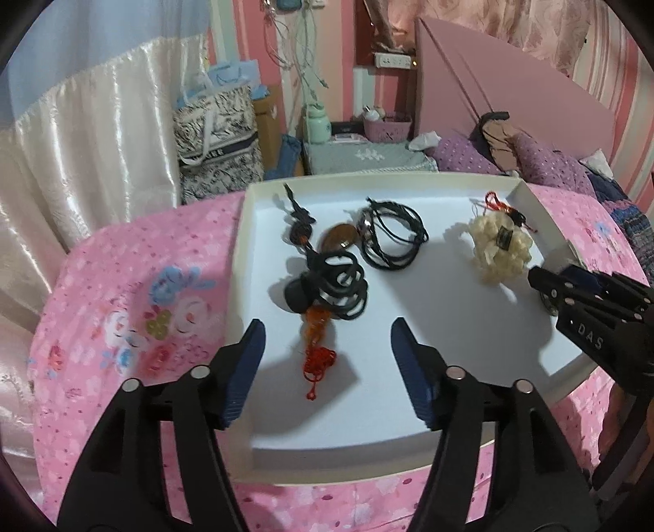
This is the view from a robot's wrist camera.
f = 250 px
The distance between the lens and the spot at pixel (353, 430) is 0.132 m.
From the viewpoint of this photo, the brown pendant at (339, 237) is 0.212 m away.
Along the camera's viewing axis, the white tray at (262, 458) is 0.119 m out.
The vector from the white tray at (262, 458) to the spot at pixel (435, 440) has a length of 0.110 m.
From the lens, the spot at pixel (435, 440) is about 0.121 m away.
